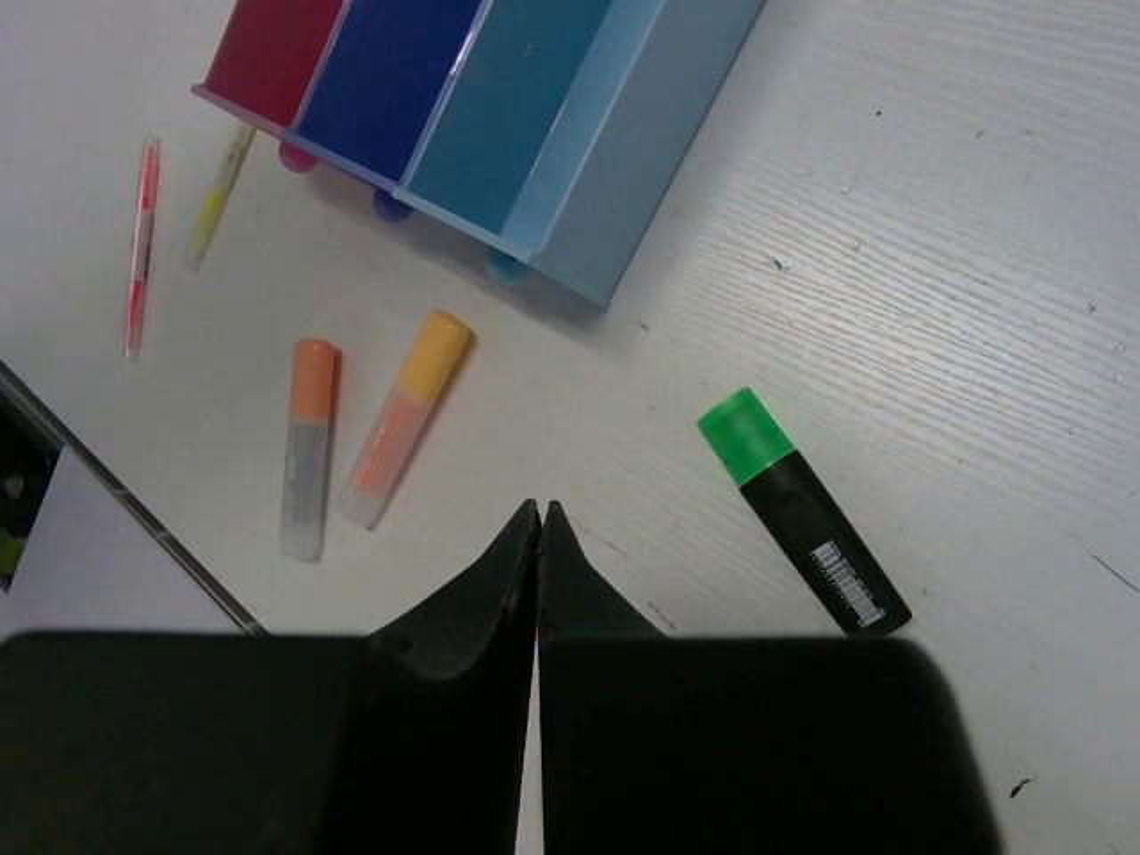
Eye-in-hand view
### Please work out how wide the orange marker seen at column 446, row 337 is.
It's about 2.3 centimeters across.

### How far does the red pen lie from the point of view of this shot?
Roughly 47.1 centimeters.

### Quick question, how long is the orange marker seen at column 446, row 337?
I make the orange marker seen at column 446, row 337 about 11.7 centimeters.

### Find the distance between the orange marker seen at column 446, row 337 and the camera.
The depth is 33.6 centimeters.

